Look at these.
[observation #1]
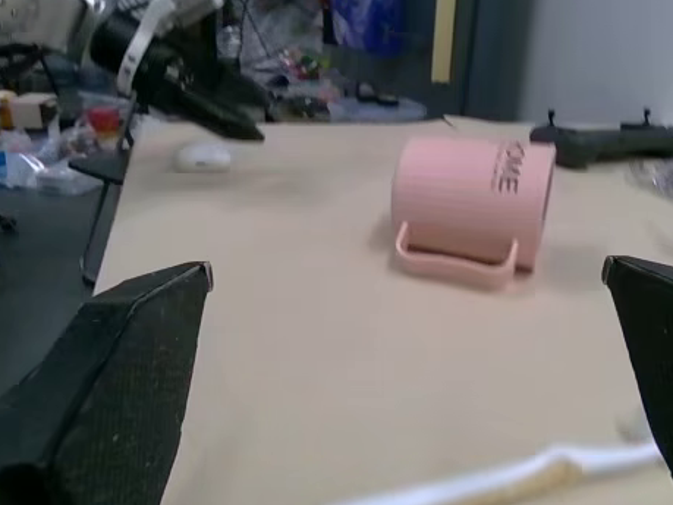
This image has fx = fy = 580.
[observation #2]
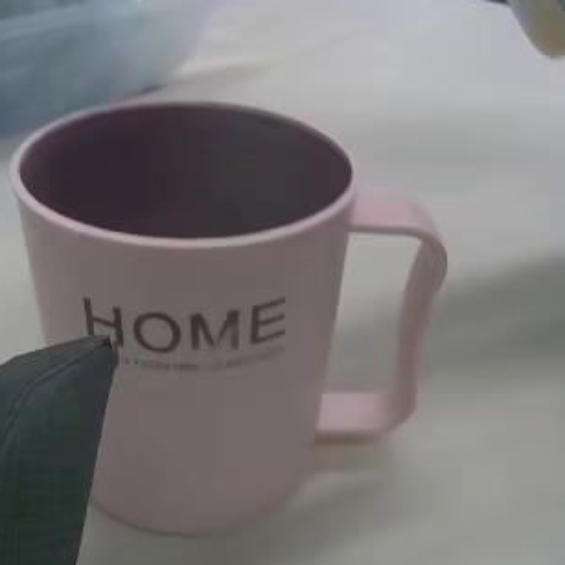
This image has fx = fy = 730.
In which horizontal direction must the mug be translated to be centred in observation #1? Left
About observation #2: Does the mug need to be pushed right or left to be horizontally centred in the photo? Right
